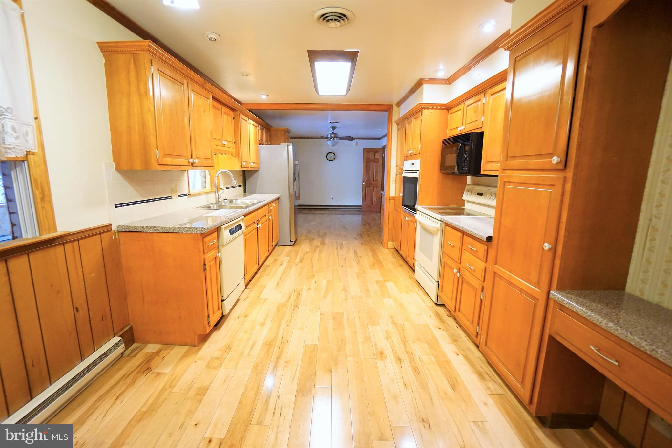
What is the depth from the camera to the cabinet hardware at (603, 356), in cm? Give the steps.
Edge pixels: (589, 346), (618, 365)
Physical size parallel to the image plane: about 13.7 cm
Size in the image = sqrt((618 - 589)^2 + (365 - 346)^2) = 35 px
Focal length: about 280 px
Distance from the camera = focal length * physical size / size in the image = 280 * 13.7 / 35 = 109.6 cm
